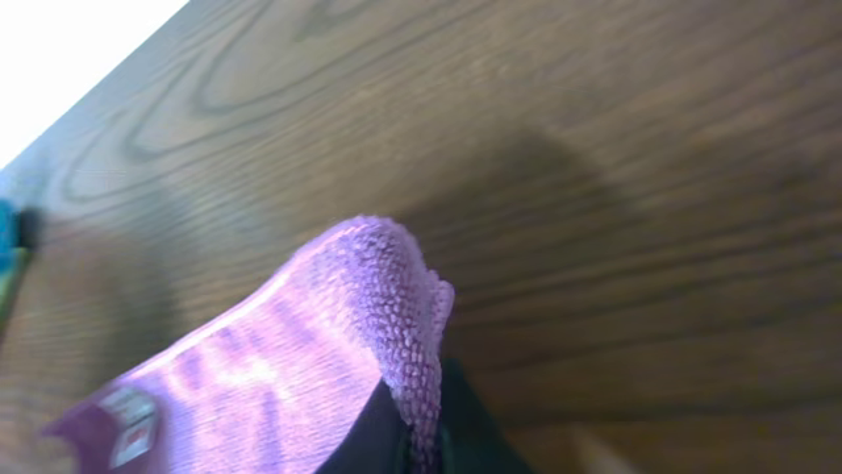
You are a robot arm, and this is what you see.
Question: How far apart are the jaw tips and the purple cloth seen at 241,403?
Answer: 10.7 cm

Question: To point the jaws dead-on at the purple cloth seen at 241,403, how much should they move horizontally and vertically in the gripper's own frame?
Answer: left by 7.0 cm and down by 6.0 cm

